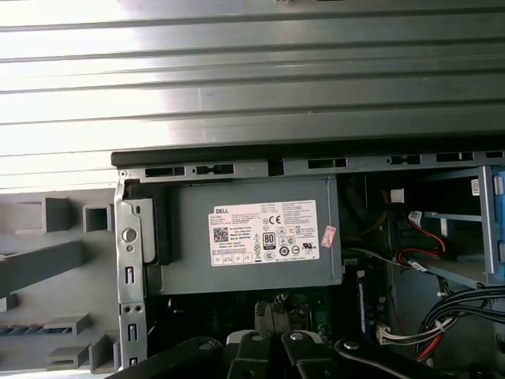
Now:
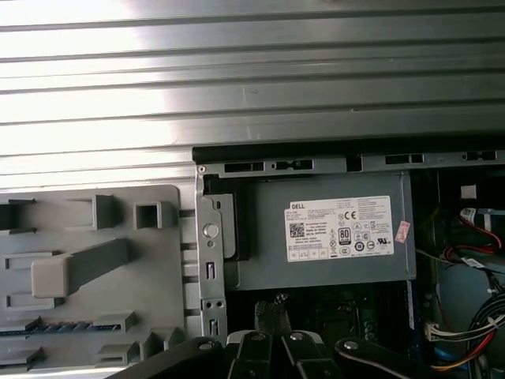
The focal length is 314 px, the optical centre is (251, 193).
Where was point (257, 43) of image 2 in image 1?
[214, 46]
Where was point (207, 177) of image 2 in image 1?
[128, 181]
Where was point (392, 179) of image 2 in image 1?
[318, 184]
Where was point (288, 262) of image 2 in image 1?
[212, 267]
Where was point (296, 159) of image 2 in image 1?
[217, 163]
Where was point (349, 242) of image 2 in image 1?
[274, 247]
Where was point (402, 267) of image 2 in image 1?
[328, 272]
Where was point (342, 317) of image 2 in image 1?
[295, 320]
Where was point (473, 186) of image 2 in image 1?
[402, 190]
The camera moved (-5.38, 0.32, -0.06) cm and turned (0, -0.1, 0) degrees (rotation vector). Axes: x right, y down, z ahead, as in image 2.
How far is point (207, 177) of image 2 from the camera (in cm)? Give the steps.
In image 1: (128, 181)
Lens distortion: small
Corrected for the turn = (128, 181) rotated by (0, 0.1, 0) degrees = (129, 181)
Parallax in x = 129 − 207 = -78 px
Pixels from centre = 129 − 251 = -122 px
Depth = (focal length × move right − pixels from centre × move ahead) / parallax = (314 × (-5.38) − (-122) × (-0.06)) / (-78) = (-1689.32 − 7.32) / (-78) = -1696.64 / (-78) = 21.8 cm
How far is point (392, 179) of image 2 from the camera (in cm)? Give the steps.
In image 1: (318, 184)
Lens distortion: small
Corrected for the turn = (318, 184) rotated by (0, 0.1, 0) degrees = (319, 184)
Parallax in x = 319 − 392 = -73 px
Pixels from centre = 319 − 251 = 68 px
Depth = (focal length × move right − pixels from centre × move ahead) / parallax = (314 × (-5.38) − 68 × (-0.06)) / (-73) = (-1689.32 − (-4.08)) / (-73) = -1685.24 / (-73) = 23.1 cm
